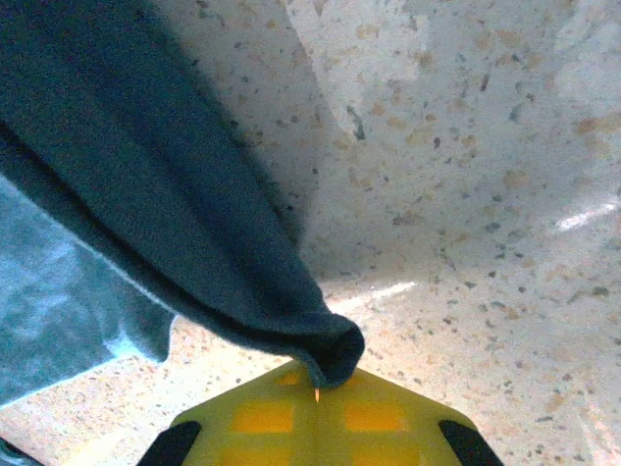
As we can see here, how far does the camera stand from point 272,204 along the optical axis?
0.101m

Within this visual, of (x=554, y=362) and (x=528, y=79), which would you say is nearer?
(x=528, y=79)

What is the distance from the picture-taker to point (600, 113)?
68 millimetres

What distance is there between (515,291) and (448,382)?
1.48 inches

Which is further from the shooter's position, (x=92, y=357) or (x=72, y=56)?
(x=92, y=357)

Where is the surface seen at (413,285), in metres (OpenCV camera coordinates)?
(0.027, 0.014, 0.099)

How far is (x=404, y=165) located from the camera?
8.4cm

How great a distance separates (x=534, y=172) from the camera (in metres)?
0.076

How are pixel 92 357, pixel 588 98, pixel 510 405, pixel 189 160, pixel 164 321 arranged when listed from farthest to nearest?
pixel 92 357 > pixel 164 321 > pixel 510 405 > pixel 189 160 > pixel 588 98

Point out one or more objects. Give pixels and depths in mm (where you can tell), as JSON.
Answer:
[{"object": "speckled table", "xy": [468, 193], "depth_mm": 82}, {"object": "dark cloth", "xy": [145, 193]}]

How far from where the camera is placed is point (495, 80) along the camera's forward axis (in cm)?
7.0

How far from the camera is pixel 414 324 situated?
10.5 centimetres

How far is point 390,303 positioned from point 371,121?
5.0cm

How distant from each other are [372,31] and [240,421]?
2.99 inches

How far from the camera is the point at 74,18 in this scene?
3.08 inches

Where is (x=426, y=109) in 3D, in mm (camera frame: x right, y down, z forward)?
(23, -25, 77)

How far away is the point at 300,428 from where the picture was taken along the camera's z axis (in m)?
0.062

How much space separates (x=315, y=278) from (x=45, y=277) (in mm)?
110
